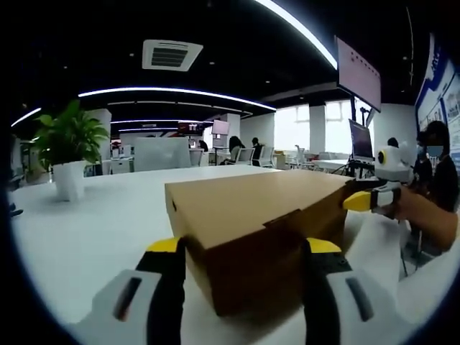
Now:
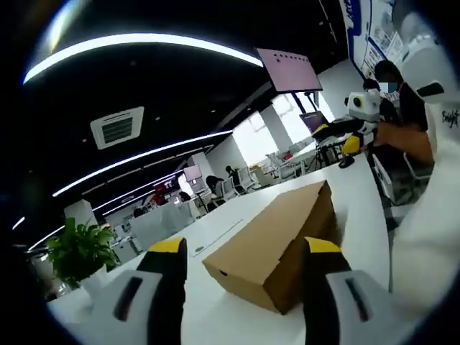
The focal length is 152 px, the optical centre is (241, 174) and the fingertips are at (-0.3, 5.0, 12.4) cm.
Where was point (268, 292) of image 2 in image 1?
[206, 271]
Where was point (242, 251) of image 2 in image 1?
[214, 195]
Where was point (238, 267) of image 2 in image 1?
[197, 209]
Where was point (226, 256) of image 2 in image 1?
[194, 191]
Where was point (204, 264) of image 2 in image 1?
[165, 187]
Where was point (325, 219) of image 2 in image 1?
[333, 221]
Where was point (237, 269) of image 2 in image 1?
[194, 210]
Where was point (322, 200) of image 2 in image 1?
[333, 201]
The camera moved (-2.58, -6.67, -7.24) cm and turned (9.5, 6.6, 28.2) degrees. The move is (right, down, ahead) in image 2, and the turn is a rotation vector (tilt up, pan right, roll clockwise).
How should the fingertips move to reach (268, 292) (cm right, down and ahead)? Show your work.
Match in image 1: (206, 271)
Lens distortion: too large to triangulate
Depth ≈ 13.5 cm
Right of the camera ≈ 3.2 cm
Down from the camera ≈ 13.7 cm
Offset = (right, down, depth) - fingertips = (3.2, 13.7, 13.5) - (-0.3, 5.0, 12.4) = (3.5, 8.7, 1.1) cm
Between the fingers? no
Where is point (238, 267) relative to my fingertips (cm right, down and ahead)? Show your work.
Match in image 1: (197, 209)
Lens distortion: large, but it has little effect on this depth
Corrected for the turn = (197, 209) rotated by (-9.5, -6.6, -28.2) degrees = (205, 261)
Disparity in x = 205 - 238 = -33 px
Pixels from centre = 205 - 241 = -36 px
Depth = (focal length × move right - pixels from centre × move ahead) / disparity = (152 × (-2.58) - (-36) × (-7.24)) / (-33) = (-392.16 - 260.64) / (-33) = -652.8 / (-33) = 19.8 cm
Right of the camera ≈ -0.4 cm
Down from the camera ≈ 13.9 cm
Offset = (right, down, depth) - fingertips = (-0.4, 13.9, 19.8) - (-0.3, 5.0, 12.4) = (-0.1, 8.9, 7.4) cm
Between the fingers? no
